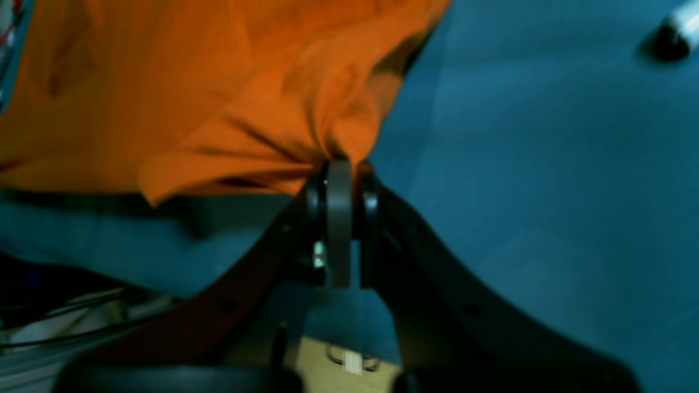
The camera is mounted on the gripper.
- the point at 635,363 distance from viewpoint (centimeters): 12.3
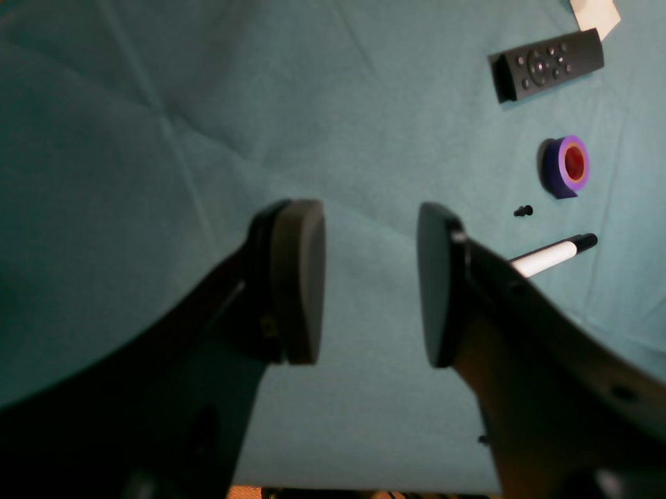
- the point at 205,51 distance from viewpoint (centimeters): 20.1
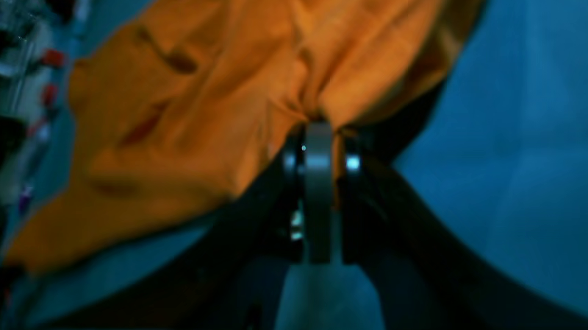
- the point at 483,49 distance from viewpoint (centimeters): 15.7
